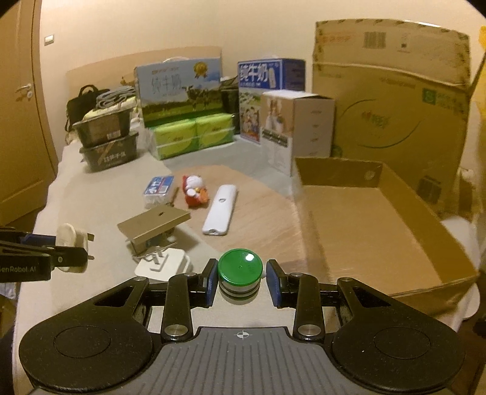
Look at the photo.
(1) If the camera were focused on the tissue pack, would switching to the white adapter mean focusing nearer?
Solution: yes
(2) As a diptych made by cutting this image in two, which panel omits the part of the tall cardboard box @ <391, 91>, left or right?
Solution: left
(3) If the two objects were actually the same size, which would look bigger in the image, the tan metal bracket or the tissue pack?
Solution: the tan metal bracket
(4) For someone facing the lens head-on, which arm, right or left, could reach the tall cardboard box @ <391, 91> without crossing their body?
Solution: left
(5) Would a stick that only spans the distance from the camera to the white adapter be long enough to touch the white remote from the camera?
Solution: no
